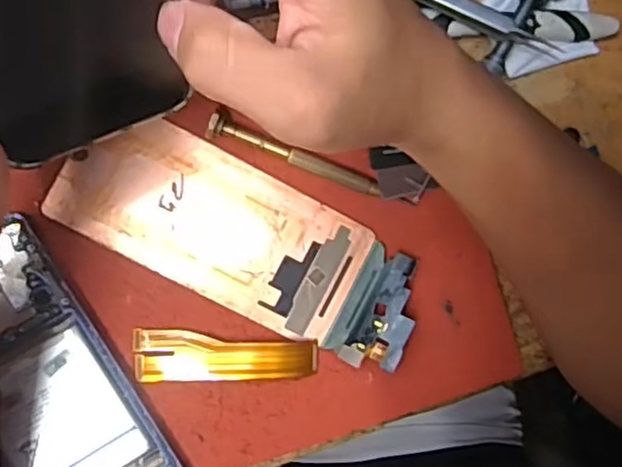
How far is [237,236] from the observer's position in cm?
33.4

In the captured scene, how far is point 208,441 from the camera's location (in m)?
0.33

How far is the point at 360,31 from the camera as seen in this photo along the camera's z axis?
203 millimetres

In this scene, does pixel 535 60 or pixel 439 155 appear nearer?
pixel 439 155

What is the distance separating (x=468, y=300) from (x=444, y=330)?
21mm

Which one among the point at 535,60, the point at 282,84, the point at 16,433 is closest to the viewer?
the point at 282,84

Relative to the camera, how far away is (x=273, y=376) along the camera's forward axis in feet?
1.09

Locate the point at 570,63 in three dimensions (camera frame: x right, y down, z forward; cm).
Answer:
(14.3, -9.3, 35.6)

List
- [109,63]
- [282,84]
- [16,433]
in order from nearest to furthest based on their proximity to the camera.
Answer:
[282,84] → [109,63] → [16,433]

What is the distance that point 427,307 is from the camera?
0.34 meters

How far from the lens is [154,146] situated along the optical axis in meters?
0.33

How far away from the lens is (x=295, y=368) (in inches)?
13.14

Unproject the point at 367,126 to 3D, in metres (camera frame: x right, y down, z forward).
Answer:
(0.019, -0.035, 0.216)

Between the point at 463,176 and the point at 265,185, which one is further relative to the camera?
the point at 265,185

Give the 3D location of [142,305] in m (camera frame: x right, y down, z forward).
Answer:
(-0.084, 0.036, 0.328)

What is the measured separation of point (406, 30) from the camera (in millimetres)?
217

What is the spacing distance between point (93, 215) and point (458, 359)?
0.657ft

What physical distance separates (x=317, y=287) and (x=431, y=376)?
0.252 ft

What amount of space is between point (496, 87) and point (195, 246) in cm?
16.5

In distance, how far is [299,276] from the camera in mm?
335

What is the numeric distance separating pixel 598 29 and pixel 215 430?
0.29 meters

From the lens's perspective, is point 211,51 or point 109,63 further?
point 109,63

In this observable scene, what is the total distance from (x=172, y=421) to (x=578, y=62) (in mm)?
288
